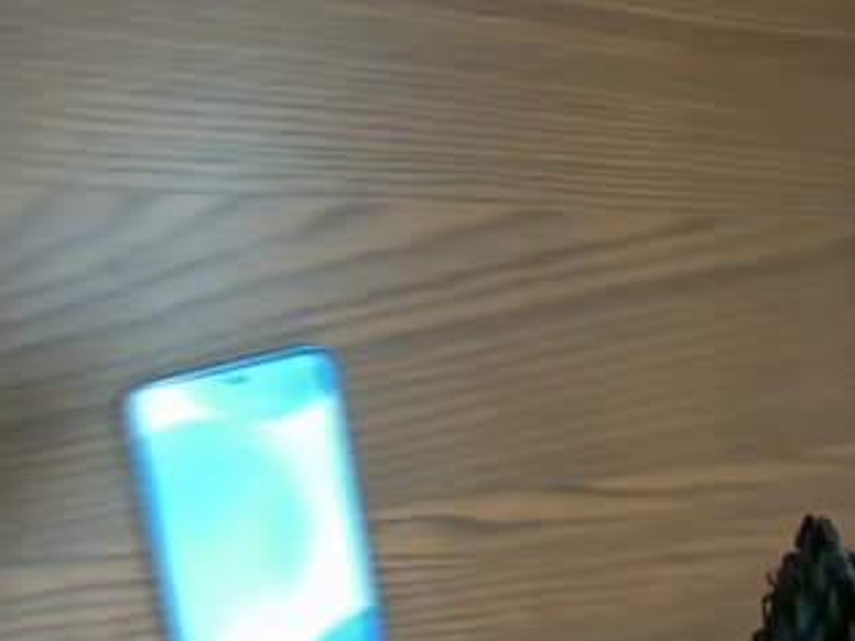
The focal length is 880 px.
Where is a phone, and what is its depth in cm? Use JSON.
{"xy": [239, 431], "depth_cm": 30.8}
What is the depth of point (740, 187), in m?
0.433
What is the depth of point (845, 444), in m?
0.462
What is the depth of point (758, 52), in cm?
44.3
